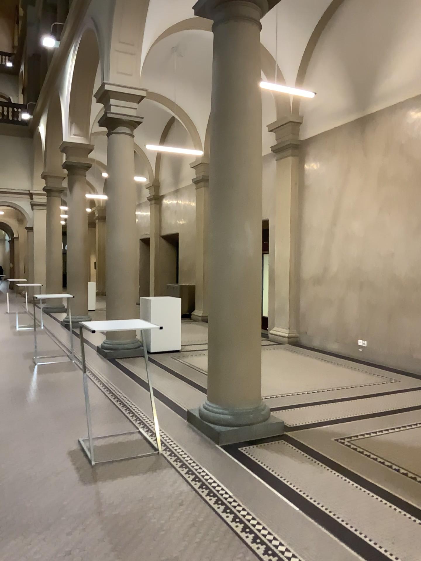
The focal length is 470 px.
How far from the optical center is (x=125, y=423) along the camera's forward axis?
4.72 m

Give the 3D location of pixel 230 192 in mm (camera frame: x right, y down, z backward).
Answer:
(195, -770, -4430)

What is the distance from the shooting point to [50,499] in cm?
321

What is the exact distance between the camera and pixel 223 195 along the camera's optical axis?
444 cm

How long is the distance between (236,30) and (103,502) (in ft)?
13.6

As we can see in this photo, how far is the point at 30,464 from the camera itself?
12.3 ft

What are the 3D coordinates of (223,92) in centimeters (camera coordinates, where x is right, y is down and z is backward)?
(13, -173, -445)

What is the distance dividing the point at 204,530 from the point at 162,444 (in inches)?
54.9

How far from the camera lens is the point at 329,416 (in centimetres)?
488

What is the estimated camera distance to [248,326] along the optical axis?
4430mm

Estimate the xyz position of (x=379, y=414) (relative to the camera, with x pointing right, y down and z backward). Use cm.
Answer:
(178, 147, -491)

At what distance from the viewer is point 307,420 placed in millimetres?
4785

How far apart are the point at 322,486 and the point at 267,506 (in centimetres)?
53

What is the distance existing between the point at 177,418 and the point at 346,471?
5.92 ft

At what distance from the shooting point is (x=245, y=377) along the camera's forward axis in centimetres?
445

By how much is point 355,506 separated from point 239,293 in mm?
2000

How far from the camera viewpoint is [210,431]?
14.2 ft
